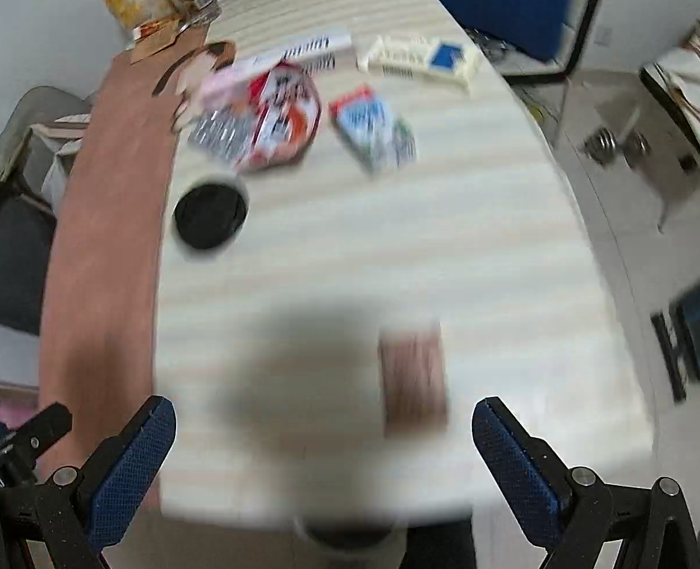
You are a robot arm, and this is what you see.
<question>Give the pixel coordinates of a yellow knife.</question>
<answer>I'd need a view that shows the yellow knife, and this one doesn't.</answer>
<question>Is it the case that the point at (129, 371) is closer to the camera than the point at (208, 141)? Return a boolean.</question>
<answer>True</answer>
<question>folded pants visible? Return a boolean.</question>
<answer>False</answer>
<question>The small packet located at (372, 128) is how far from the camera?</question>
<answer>That's 32.1 centimetres.</answer>
